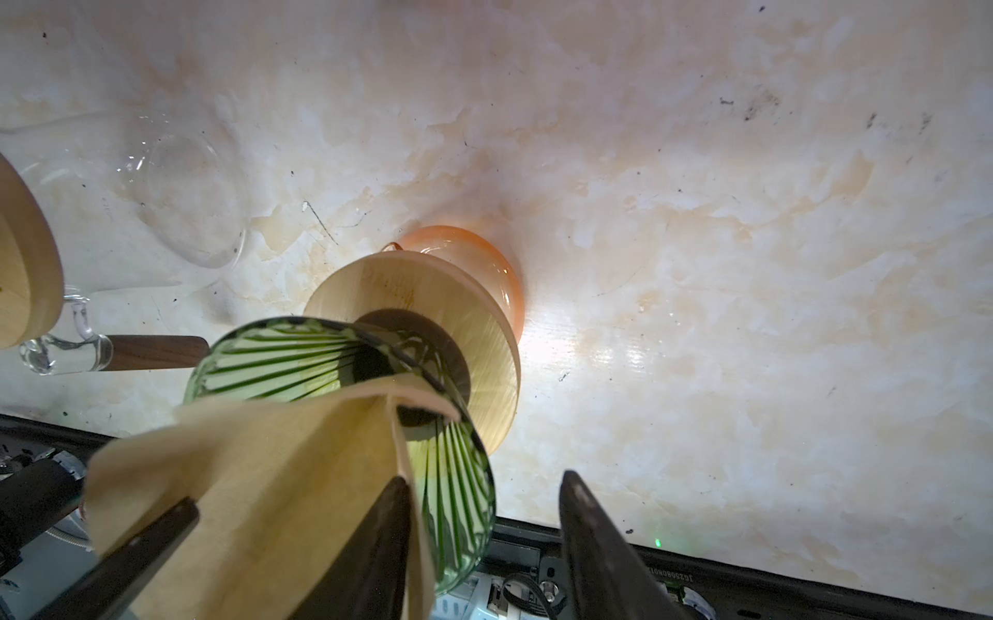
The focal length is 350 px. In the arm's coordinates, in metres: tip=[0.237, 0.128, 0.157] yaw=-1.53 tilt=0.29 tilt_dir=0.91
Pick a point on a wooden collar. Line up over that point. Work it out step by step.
Wooden collar: at (430, 300)
Spot straight below the gripper: (480, 485)
Offset right in the image ~ -0.032 m
Offset up in the image ~ 0.034 m
Image right, in the arm's axes = (cos(yaw), sin(yaw)) = (cos(-1.53), sin(-1.53)) = (0.041, -0.999)
Image up, in the arm's axes = (-sin(yaw), cos(yaw)) = (0.999, 0.041)
Move = offset right * image right + offset up * image up = -0.032 * (0.041, -0.999) + 0.034 * (0.999, 0.041) = (0.033, 0.033) m
Goal = tip + move = (0.237, 0.128) + (0.033, 0.033) = (0.270, 0.161) m
Distance to move = sqrt(0.033**2 + 0.033**2) = 0.047 m
Lined up before the move (within 0.02 m)? 0.047 >= 0.02, so no
